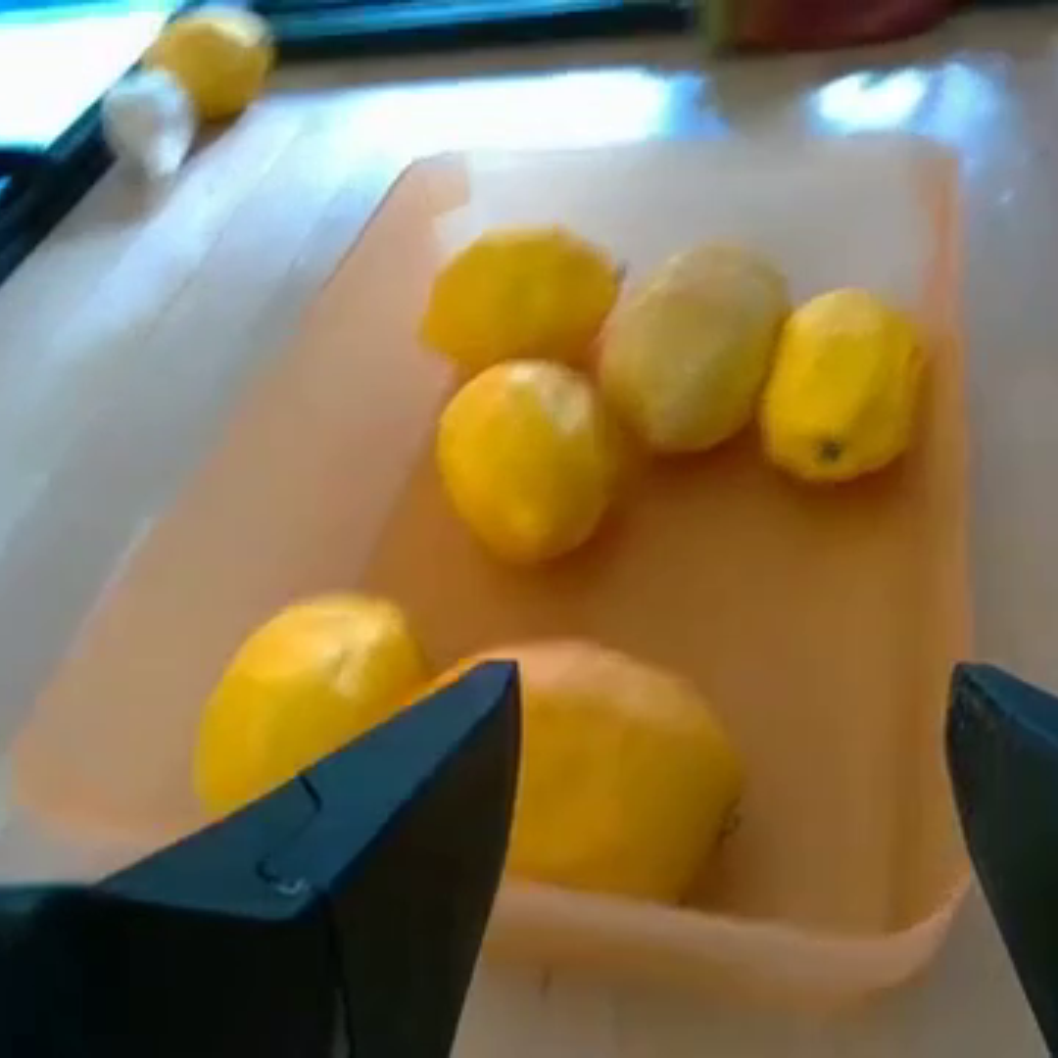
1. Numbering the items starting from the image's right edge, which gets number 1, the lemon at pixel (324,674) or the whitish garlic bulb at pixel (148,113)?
the lemon
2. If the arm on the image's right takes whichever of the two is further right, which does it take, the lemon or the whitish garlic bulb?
the lemon
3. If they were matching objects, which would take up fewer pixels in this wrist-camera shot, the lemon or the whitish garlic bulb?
the whitish garlic bulb
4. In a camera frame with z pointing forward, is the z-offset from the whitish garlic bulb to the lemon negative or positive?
negative
